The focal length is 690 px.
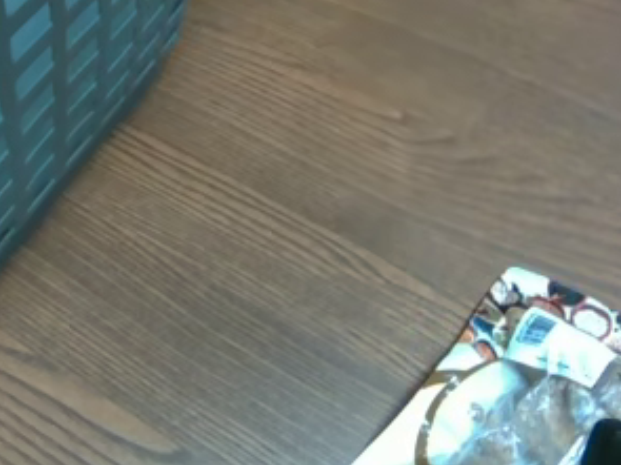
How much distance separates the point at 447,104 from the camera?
517 millimetres

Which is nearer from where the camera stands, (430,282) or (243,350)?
(243,350)

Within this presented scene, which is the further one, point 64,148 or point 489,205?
point 489,205

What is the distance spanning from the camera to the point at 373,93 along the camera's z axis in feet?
1.669

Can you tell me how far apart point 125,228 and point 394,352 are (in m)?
0.173

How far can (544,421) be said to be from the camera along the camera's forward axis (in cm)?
35.9

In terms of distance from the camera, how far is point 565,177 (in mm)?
499

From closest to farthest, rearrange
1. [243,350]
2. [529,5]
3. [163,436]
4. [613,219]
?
[163,436], [243,350], [613,219], [529,5]

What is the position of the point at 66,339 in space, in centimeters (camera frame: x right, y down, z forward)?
(-13.4, 5.9, 36.0)

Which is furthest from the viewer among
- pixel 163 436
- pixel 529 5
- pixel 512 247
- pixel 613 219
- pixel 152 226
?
pixel 529 5

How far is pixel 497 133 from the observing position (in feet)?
1.674

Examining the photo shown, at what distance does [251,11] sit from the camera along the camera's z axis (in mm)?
534

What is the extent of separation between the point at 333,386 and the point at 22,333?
0.565ft

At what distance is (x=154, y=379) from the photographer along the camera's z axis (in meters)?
0.359

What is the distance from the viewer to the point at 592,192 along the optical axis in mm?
496

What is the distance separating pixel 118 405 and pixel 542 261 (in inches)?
10.79

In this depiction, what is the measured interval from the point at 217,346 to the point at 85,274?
0.088 m

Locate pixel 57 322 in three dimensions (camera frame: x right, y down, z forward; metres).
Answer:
(-0.140, 0.050, 0.364)

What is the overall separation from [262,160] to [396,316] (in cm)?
13.3

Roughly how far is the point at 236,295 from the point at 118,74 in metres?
0.143

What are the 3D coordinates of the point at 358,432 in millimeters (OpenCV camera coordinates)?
(24, 105, 367)

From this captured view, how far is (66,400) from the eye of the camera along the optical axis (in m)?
0.342

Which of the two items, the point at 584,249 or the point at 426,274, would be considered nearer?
the point at 426,274
